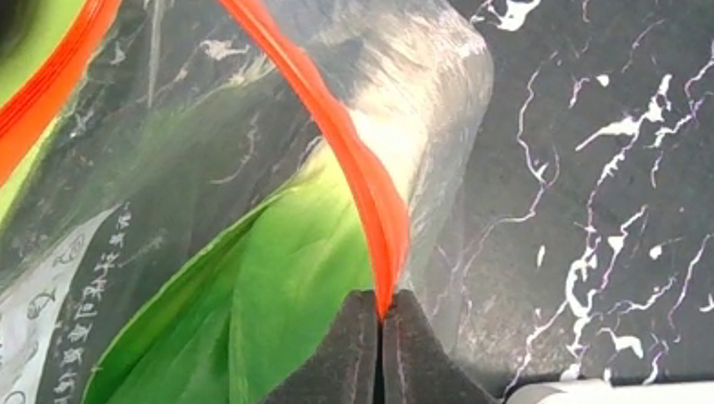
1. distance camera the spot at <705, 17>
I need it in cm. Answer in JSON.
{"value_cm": 40.4}
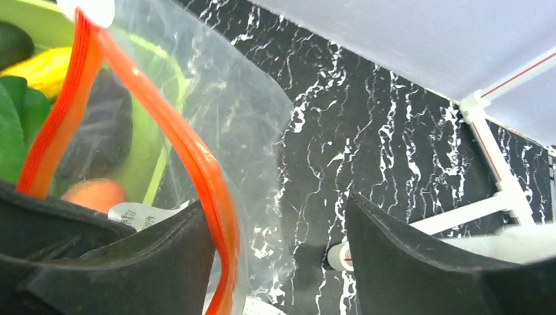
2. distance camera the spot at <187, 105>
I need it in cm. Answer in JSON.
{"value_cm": 43.1}
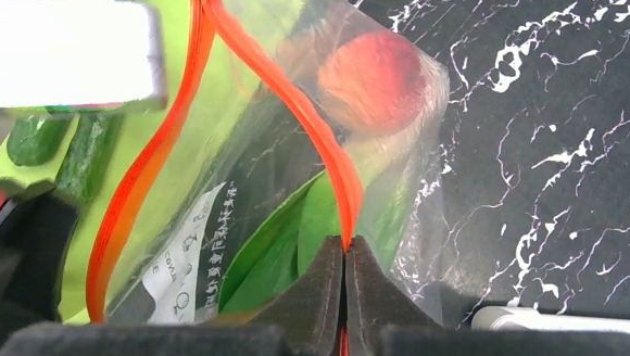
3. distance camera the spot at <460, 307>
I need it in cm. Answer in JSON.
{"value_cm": 36.7}
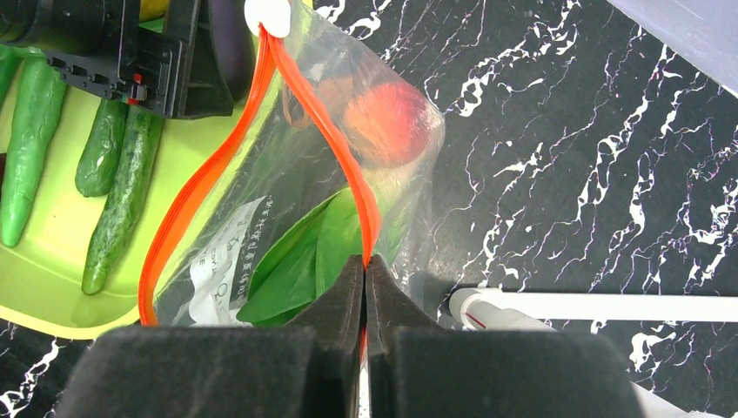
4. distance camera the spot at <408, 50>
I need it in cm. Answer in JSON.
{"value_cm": 38.8}
